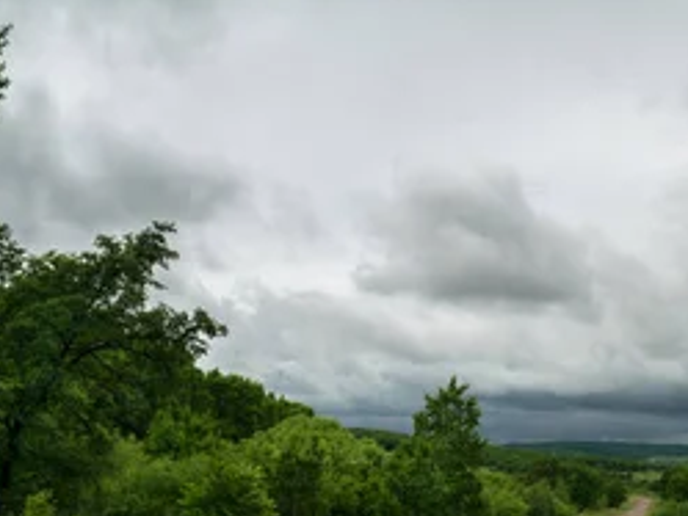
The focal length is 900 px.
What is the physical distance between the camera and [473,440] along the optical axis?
51.1 meters

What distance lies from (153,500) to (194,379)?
596 cm

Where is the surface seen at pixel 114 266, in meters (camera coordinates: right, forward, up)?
(-6.23, 25.97, -0.26)

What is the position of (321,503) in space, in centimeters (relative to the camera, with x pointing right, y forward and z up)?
(-91, 4116, -1122)

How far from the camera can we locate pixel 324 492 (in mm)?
42446

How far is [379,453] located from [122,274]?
38.4 m

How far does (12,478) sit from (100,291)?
18.1 ft

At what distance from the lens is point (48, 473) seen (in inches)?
1011

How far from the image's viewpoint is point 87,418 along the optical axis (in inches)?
1018

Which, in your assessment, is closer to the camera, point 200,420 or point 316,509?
point 316,509

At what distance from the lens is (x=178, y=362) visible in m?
26.6

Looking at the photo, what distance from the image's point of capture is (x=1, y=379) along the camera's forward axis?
2480cm

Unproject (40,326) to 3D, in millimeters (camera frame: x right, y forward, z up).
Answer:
(-7892, 24927, -1852)

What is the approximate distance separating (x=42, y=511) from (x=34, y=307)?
20.0 feet

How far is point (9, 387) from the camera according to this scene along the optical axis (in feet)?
80.9

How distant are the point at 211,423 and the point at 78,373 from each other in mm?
38303

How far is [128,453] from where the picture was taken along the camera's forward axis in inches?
1172

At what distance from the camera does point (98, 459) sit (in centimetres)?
2650

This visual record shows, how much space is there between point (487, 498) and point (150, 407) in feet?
114
